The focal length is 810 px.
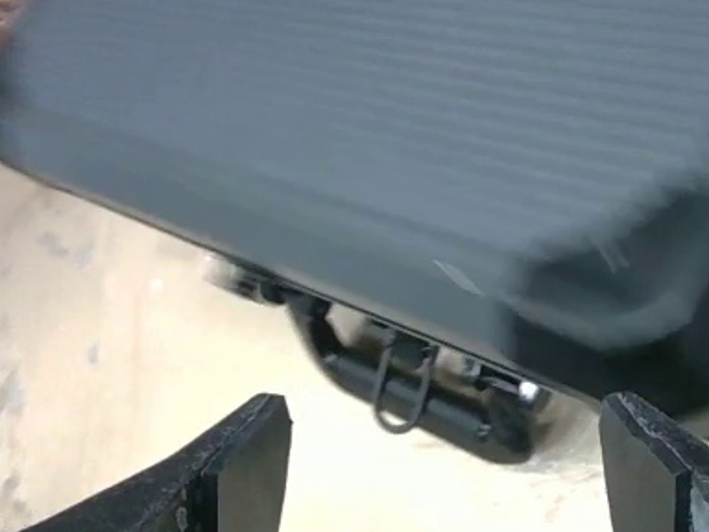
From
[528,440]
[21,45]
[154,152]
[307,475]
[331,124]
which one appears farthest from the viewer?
[307,475]

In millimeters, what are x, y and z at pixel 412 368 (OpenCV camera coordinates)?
(27, 47, 366)

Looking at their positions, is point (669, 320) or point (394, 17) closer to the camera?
point (669, 320)

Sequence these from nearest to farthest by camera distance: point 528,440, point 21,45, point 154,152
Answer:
point 154,152
point 528,440
point 21,45

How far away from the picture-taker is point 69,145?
12.94 inches

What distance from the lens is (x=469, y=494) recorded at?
369 mm

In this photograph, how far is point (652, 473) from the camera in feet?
0.344

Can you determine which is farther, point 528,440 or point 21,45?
point 21,45

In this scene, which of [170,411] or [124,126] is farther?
[170,411]

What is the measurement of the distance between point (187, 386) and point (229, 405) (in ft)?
0.132

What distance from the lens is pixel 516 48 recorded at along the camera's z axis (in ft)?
0.769

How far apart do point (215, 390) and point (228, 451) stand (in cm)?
39.0

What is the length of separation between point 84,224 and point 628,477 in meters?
0.525

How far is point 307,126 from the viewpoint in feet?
0.875

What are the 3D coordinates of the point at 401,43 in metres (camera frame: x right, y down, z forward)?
(0.016, -0.070, 0.257)

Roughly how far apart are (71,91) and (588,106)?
21.1 centimetres

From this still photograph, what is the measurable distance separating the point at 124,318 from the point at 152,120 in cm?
27.4

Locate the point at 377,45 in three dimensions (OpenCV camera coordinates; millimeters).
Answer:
(8, -70, 263)

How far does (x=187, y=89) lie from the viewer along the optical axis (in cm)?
30.0

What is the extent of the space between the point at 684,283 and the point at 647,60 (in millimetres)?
63

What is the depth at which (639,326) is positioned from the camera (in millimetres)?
193

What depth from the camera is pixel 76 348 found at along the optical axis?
58.9 centimetres

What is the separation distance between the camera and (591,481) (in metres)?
0.327
